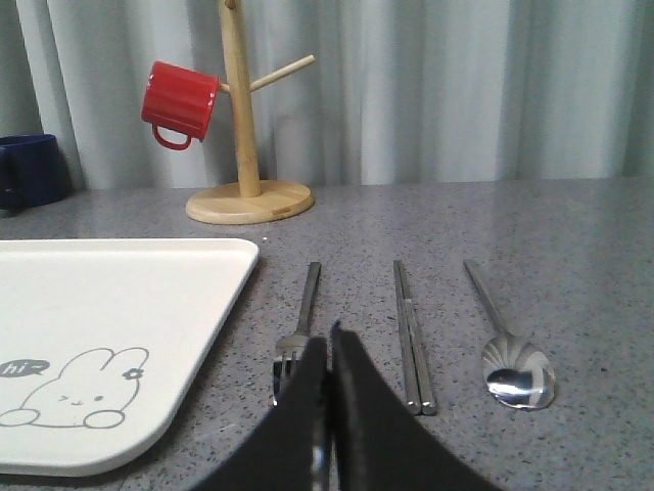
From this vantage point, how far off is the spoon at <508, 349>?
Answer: 0.300 m
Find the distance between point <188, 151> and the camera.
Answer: 0.682 m
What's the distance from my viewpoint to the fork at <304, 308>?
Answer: 0.357 m
